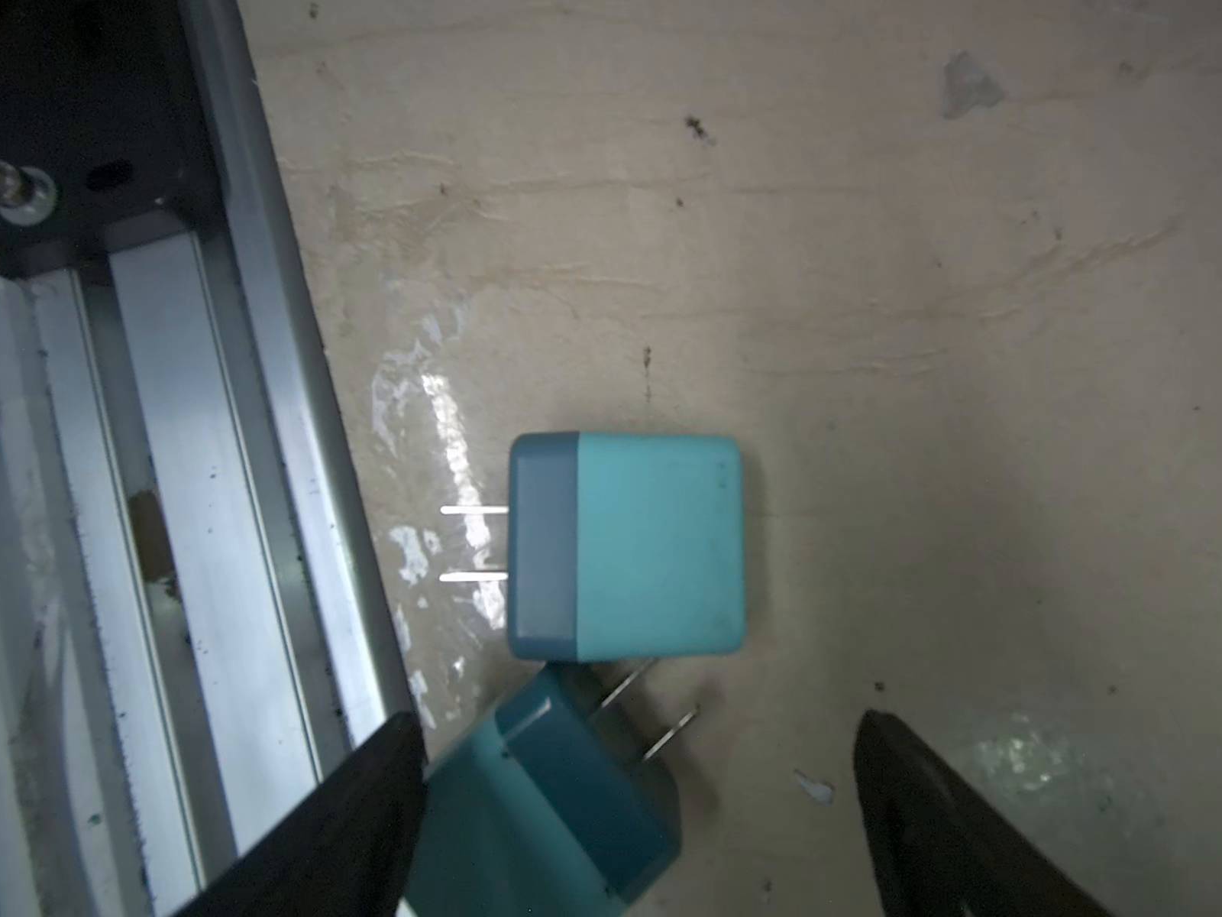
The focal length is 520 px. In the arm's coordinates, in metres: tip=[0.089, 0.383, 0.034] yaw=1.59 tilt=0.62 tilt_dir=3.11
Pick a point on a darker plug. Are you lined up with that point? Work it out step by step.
Darker plug: at (556, 794)
Where the gripper would land if lowered vertically: (644, 704)
Offset right in the picture: about -0.016 m
Offset up in the picture: about -0.007 m
Picture right, in the arm's axes = (cos(yaw), sin(yaw)) = (cos(1.59), sin(1.59)) = (-0.019, 1.000)
Picture up, in the arm's axes = (-sin(yaw), cos(yaw)) = (-1.000, -0.019)
Move = offset right * picture right + offset up * picture up = -0.016 * (-0.019, 1.000) + (-0.007) * (-1.000, -0.019) = (0.007, -0.016) m
New position = tip + move = (0.089, 0.383) + (0.007, -0.016) = (0.096, 0.367) m
Length of the move = sqrt(0.007^2 + (-0.016)^2) = 0.017 m
Lined up (within 0.02 m)? 0.017 < 0.02, so yes
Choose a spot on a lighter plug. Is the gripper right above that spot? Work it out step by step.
Lighter plug: at (635, 547)
Where the gripper would land if lowered vertically: (644, 704)
Offset right in the picture: about -0.002 m
Offset up in the picture: about 0.034 m
Picture right, in the arm's axes = (cos(yaw), sin(yaw)) = (cos(1.59), sin(1.59)) = (-0.019, 1.000)
Picture up, in the arm's axes = (-sin(yaw), cos(yaw)) = (-1.000, -0.019)
Move = offset right * picture right + offset up * picture up = -0.002 * (-0.019, 1.000) + 0.034 * (-1.000, -0.019) = (-0.034, -0.003) m
New position = tip + move = (0.089, 0.383) + (-0.034, -0.003) = (0.055, 0.380) m
Length of the move = sqrt((-0.034)^2 + (-0.003)^2) = 0.034 m
Lined up (within 0.02 m)? 0.034 >= 0.02, so no
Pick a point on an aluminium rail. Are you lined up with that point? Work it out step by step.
Aluminium rail: at (237, 476)
Where the gripper would land if lowered vertically: (644, 704)
Offset right in the picture: about -0.098 m
Offset up in the picture: about 0.048 m
Picture right, in the arm's axes = (cos(yaw), sin(yaw)) = (cos(1.59), sin(1.59)) = (-0.019, 1.000)
Picture up, in the arm's axes = (-sin(yaw), cos(yaw)) = (-1.000, -0.019)
Move = offset right * picture right + offset up * picture up = -0.098 * (-0.019, 1.000) + 0.048 * (-1.000, -0.019) = (-0.046, -0.099) m
New position = tip + move = (0.089, 0.383) + (-0.046, -0.099) = (0.043, 0.284) m
Length of the move = sqrt((-0.046)^2 + (-0.099)^2) = 0.109 m
Lined up (within 0.02 m)? 0.109 >= 0.02, so no
